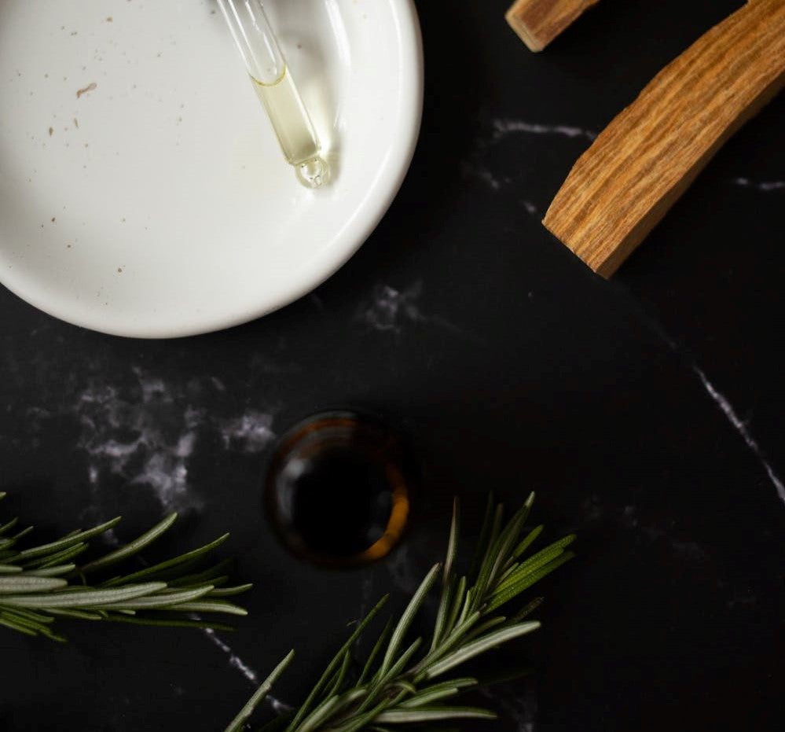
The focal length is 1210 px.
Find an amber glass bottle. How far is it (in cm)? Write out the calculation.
Location: (340, 487)
Edges: (323, 563), (359, 412)
Apparent size = sqrt((359 - 323)**2 + (563 - 412)**2) = 155 px
True size ~ 3.1 cm
Depth = focal length * true size / apparent size = 1210 * 3.1 / 155 = 24.2 cm
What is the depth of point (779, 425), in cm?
25.9
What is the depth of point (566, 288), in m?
0.260
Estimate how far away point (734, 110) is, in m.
0.241
